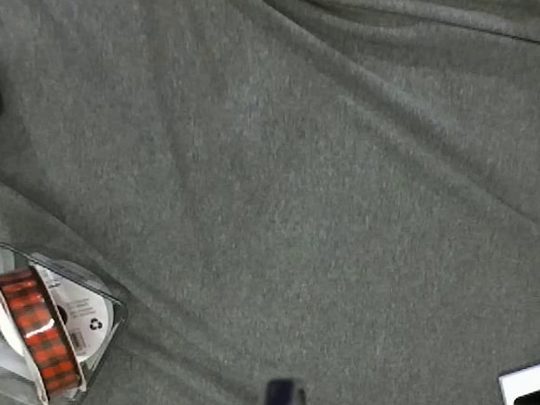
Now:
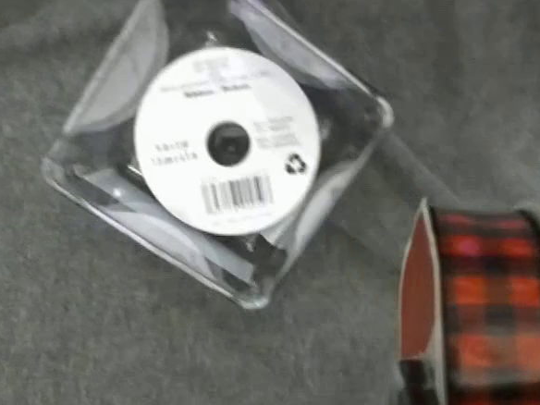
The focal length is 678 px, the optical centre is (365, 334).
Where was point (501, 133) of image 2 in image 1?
[230, 290]
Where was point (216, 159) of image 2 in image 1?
hidden
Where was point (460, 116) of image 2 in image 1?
[203, 282]
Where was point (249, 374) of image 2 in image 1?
out of view
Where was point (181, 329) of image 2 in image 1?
out of view
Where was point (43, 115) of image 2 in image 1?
out of view
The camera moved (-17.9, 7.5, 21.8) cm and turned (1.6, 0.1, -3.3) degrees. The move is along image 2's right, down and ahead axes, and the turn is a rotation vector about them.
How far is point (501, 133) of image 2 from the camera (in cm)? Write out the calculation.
In image 1: (230, 290)
Lens distortion: small
Without the rotation = (230, 290) rotated by (-1.6, -0.1, 3.3) degrees = (231, 301)
Parallax in x = 231 - 501 = -270 px
Pixels from centre = 231 - 365 = -134 px
Depth = (focal length · move right - pixels from centre · move ahead) / parallax = (678 · (-17.9) - (-134) · 21.8) / (-270) = (-12136.2 - (-2921.2)) / (-270) = -9215 / (-270) = 34.1 cm
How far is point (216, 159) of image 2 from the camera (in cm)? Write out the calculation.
In image 1: hidden, so can't triangulate
Depth ≈ 30.6 cm
